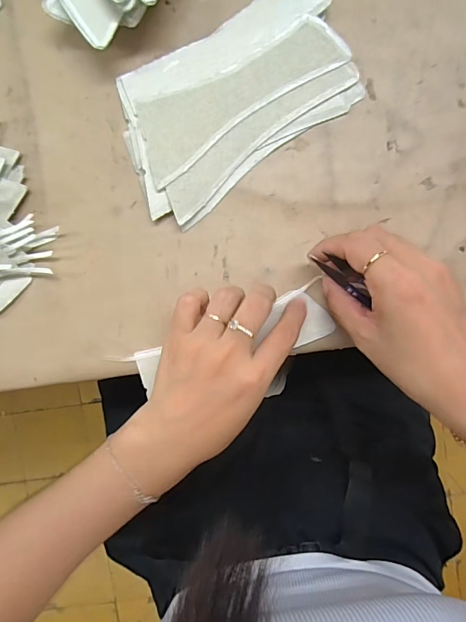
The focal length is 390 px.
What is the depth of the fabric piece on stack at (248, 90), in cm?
28.2
